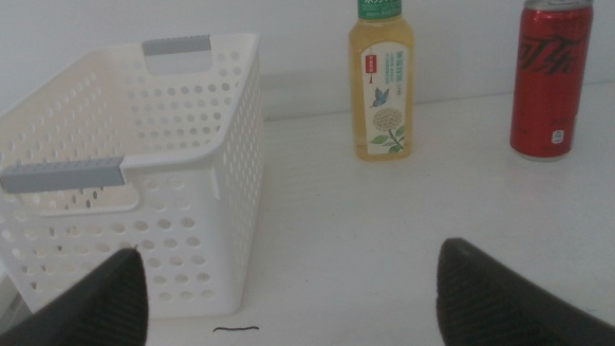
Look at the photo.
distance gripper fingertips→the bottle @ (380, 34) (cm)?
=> 35.2 cm
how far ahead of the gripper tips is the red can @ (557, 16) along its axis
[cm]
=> 30.7 cm
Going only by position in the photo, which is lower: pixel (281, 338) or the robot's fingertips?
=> pixel (281, 338)
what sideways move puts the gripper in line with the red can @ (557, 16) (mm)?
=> right 226 mm
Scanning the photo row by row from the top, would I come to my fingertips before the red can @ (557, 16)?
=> no
